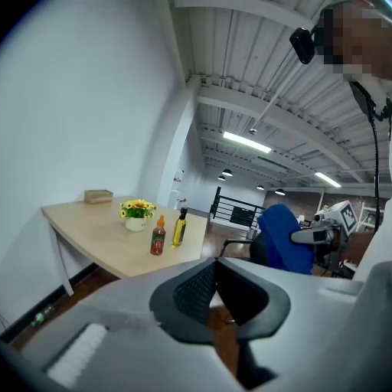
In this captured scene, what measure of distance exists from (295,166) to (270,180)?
1412mm

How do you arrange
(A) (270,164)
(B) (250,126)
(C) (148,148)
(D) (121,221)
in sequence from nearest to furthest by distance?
(D) (121,221) → (C) (148,148) → (B) (250,126) → (A) (270,164)

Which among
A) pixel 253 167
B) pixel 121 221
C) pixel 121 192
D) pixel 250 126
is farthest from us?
pixel 253 167

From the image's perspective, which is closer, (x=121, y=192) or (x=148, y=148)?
(x=121, y=192)

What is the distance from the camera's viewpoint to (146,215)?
63.9cm

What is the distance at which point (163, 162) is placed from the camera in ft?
5.378

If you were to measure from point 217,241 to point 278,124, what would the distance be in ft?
9.093

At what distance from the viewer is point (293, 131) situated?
158.6cm

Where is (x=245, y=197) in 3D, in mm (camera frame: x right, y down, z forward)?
(2228, 47, 4837)

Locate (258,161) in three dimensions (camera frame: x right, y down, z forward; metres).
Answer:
(2.365, -1.320, 3.892)

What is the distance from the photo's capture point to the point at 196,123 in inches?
115.86

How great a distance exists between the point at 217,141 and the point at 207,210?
2921 mm

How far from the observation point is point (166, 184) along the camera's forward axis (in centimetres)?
188.4

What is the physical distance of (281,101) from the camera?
1381 mm

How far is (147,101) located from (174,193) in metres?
1.711

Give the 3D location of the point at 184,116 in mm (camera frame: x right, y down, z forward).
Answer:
(-217, -1263, 1657)

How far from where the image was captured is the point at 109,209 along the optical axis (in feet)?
2.604

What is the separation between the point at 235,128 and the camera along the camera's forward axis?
293.1cm

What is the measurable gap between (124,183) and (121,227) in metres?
0.812

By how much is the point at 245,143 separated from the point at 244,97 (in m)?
1.040

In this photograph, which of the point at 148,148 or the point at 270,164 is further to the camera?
the point at 270,164

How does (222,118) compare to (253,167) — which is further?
(253,167)

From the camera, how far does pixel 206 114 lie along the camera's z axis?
106.85 inches
